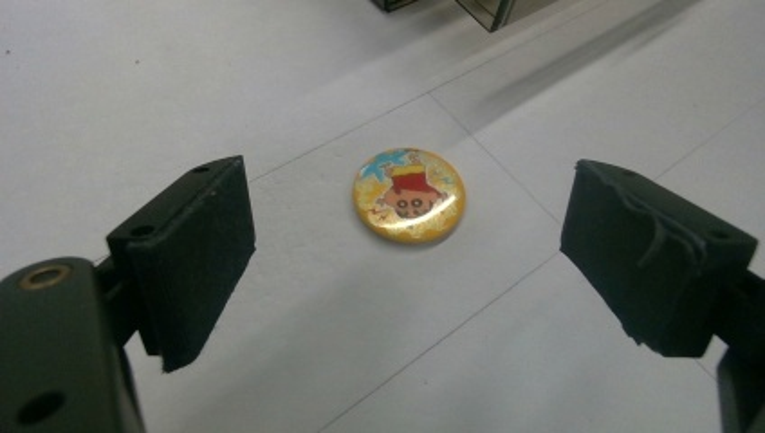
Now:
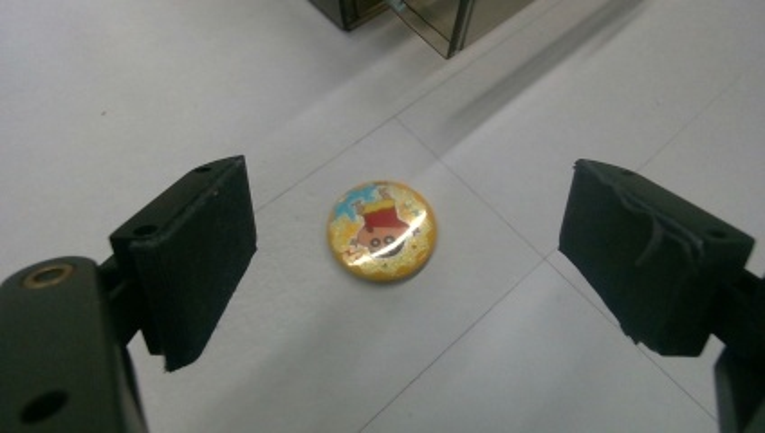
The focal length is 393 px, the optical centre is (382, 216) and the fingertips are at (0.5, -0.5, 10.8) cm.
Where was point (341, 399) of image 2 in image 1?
[354, 359]
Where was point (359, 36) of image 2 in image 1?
[398, 18]
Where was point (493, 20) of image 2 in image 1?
[533, 7]
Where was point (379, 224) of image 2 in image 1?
[407, 187]
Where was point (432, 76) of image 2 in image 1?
[467, 60]
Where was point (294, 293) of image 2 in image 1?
[313, 248]
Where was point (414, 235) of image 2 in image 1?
[442, 201]
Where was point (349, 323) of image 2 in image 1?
[368, 283]
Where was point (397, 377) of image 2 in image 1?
[415, 342]
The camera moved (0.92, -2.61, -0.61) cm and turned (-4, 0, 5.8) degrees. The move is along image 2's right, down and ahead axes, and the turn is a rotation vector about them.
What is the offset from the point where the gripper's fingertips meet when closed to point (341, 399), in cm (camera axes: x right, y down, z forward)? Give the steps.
Match in image 1: (354, 359)
Lens distortion: small
Corrected for the turn = (354, 359) rotated by (4, 0, -5.8) degrees = (368, 331)
Shift in y = 331 - 399 = -68 px
Pixels from centre = 331 - 216 = 115 px
Depth = (focal length · move down - pixels from centre · move ahead) / shift = (393 · (-2.61) - 115 · (-0.61)) / (-68) = (-1025.73 - (-70.15)) / (-68) = -955.58 / (-68) = 14.1 cm
Right of the camera = (x - centre x) · depth / focal length = (341 - 382) · 14.1 / 393 = -1.5 cm
Down from the camera = (y - centre y) · depth / focal length = (399 - 216) · 14.1 / 393 = 6.6 cm
Offset = (right, down, depth) - fingertips = (-1.5, 6.6, 14.1) - (0.5, -0.5, 10.8) = (-2.0, 7.1, 3.3) cm
Between the fingers? no
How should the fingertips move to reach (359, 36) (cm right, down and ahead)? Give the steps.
Match in image 1: (398, 18)
Lens distortion: small
Corrected for the turn = (398, 18) rotated by (4, 0, -5.8) degrees = (376, -18)
Shift in y = -18 - 36 = -54 px
Pixels from centre = -18 - 216 = -234 px
Depth = (focal length · move down - pixels from centre · move ahead) / shift = (393 · (-2.61) - (-234) · (-0.61)) / (-54) = (-1025.73 - 142.74) / (-54) = -1168.47 / (-54) = 21.6 cm
Right of the camera = (x - centre x) · depth / focal length = (359 - 382) · 21.6 / 393 = -1.3 cm
Down from the camera = (y - centre y) · depth / focal length = (36 - 216) · 21.6 / 393 = -9.9 cm
Offset = (right, down, depth) - fingertips = (-1.3, -9.9, 21.6) - (0.5, -0.5, 10.8) = (-1.8, -9.4, 10.8) cm
Between the fingers? no
